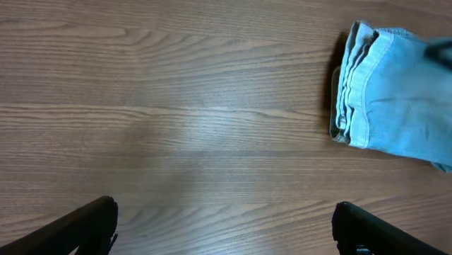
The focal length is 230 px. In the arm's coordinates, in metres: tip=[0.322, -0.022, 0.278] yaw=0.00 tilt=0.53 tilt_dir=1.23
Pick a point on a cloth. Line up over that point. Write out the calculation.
Cloth: at (391, 107)
Where the gripper would land: (191, 155)
Error right in the picture ~ 0.355 m
Error up in the picture ~ 0.089 m
Picture right, in the arm's axes = (cos(yaw), sin(yaw)) = (cos(0.00), sin(0.00)) = (1.000, 0.000)
Picture up, in the arm's axes = (-sin(yaw), cos(yaw)) = (0.000, 1.000)
Move = error right * picture right + error up * picture up = 0.355 * (1.000, 0.000) + 0.089 * (0.000, 1.000) = (0.355, 0.089) m
Target = tip + move = (0.322, -0.022) + (0.355, 0.089) = (0.677, 0.067) m
Length of the move = sqrt(0.355**2 + 0.089**2) = 0.366 m
Already lined up (within 0.02 m)? 0.366 >= 0.02, so no
